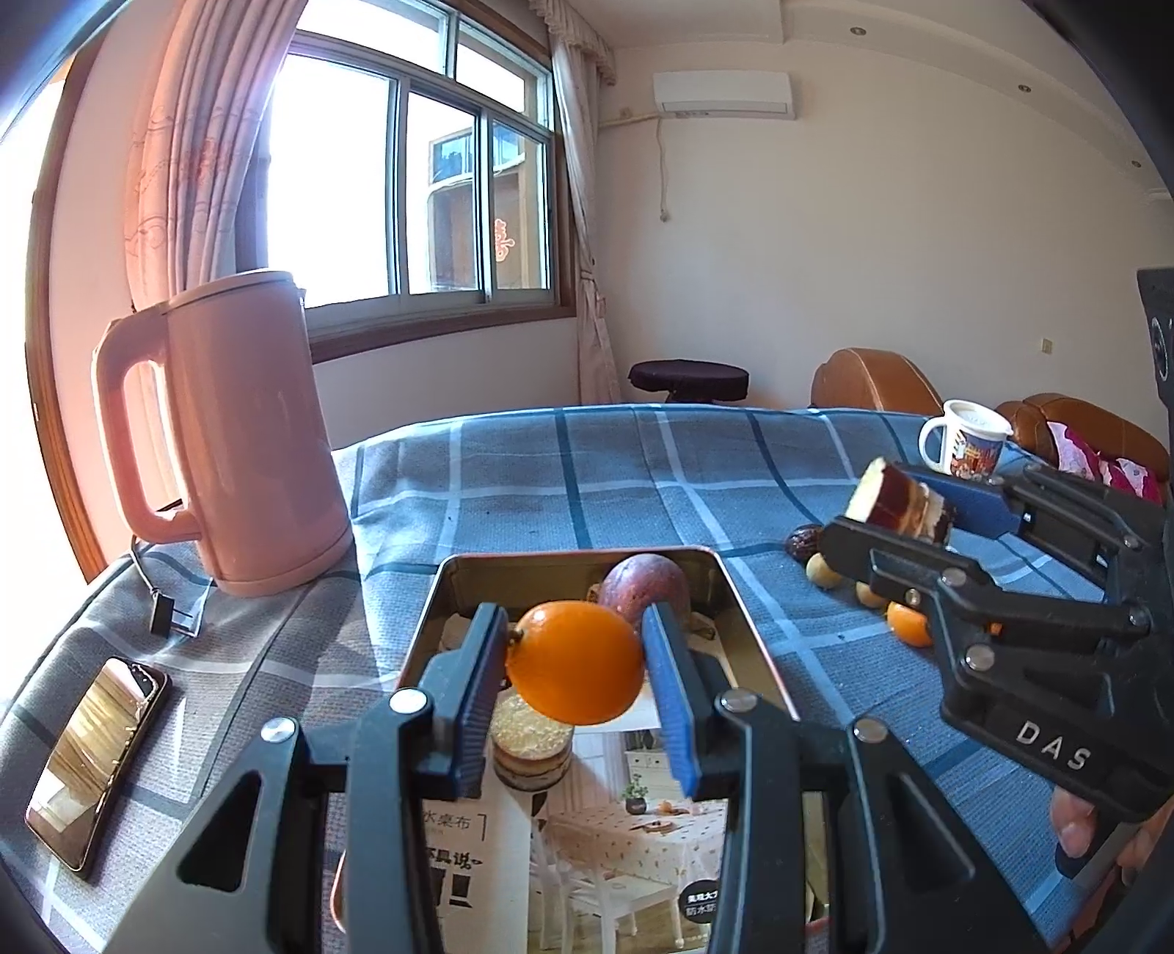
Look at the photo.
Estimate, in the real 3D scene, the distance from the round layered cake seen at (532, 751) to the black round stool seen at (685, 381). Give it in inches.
79.5

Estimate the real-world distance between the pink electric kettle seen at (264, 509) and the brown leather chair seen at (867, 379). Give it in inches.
61.7

